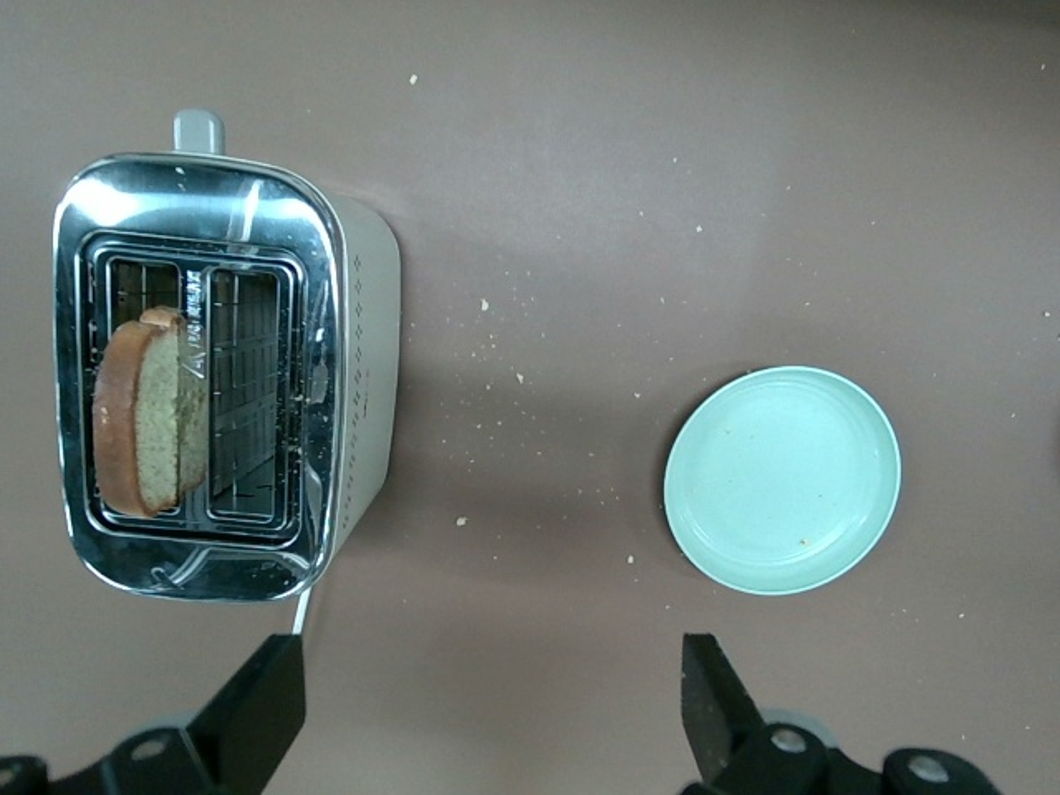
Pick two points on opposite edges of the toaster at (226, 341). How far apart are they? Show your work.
Physical size ≈ 24.3 cm
Edge pixels: (226, 156), (226, 600)
Apparent size = 600 - 156 = 444 px
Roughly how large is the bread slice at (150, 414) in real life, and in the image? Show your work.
Physical size ≈ 10.5 cm
Edge pixels: (150, 310), (150, 515)
Apparent size = 515 - 310 = 205 px
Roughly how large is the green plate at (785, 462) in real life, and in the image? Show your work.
Physical size ≈ 20.0 cm
Edge pixels: (664, 480), (900, 480)
Apparent size = 900 - 664 = 236 px
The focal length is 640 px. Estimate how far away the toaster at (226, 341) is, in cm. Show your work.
Distance from the camera = focal length · physical size / apparent size = 640 · 24.3 / 444 = 35.0 cm
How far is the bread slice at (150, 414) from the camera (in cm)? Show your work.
Distance from the camera = focal length · physical size / apparent size = 640 · 10.5 / 205 = 32.8 cm
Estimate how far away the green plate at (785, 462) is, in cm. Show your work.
Distance from the camera = focal length · physical size / apparent size = 640 · 20.0 / 236 = 54.2 cm
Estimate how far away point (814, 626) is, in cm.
58.3
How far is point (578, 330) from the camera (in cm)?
52.4
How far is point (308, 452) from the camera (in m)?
0.352
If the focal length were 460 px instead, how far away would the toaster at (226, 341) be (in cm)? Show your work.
Distance from the camera = focal length · physical size / apparent size = 460 · 24.3 / 444 = 25.2 cm
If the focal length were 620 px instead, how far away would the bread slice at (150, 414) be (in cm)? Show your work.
Distance from the camera = focal length · physical size / apparent size = 620 · 10.5 / 205 = 31.8 cm
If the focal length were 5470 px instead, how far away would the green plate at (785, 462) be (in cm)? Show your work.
Distance from the camera = focal length · physical size / apparent size = 5470 · 20.0 / 236 = 463.6 cm
